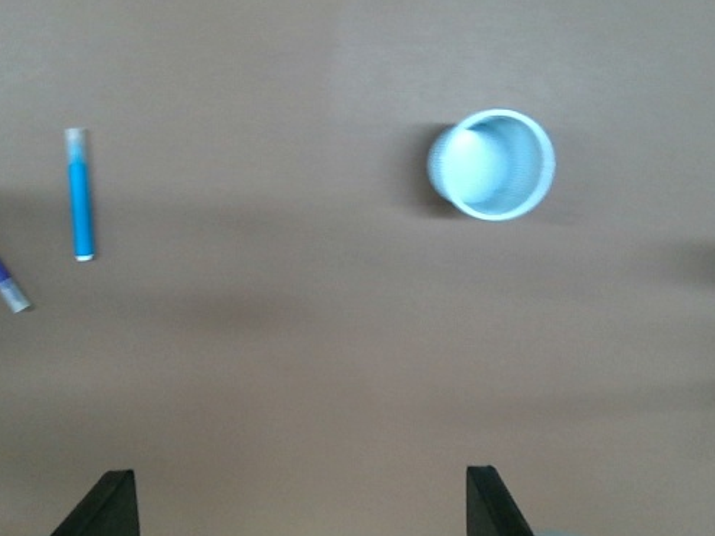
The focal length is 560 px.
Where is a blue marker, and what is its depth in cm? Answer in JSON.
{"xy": [81, 207], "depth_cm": 55.8}
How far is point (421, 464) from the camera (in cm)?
62.6
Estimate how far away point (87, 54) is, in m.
0.53
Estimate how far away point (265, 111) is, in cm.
54.2
